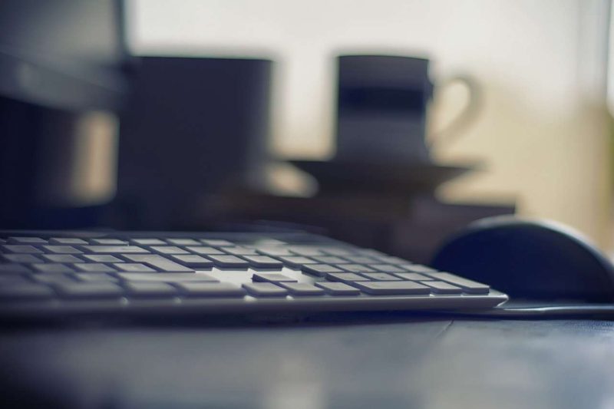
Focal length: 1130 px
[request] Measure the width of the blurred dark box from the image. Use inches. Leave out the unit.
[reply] 5
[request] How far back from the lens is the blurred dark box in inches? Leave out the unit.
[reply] 34
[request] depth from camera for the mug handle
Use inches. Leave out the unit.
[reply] 35
